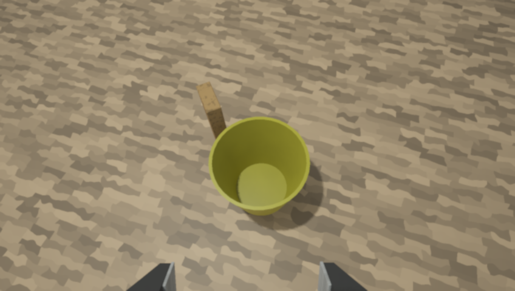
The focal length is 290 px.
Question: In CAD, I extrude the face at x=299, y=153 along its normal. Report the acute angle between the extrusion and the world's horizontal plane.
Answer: 10 deg

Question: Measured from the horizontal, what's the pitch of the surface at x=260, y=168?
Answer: 0 deg

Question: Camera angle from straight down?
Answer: 26 deg

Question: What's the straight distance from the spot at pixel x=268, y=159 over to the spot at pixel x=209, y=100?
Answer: 10.5 centimeters

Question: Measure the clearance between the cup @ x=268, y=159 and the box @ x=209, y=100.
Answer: 1.1 centimeters

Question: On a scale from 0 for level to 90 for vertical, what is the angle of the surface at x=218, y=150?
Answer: 80 deg

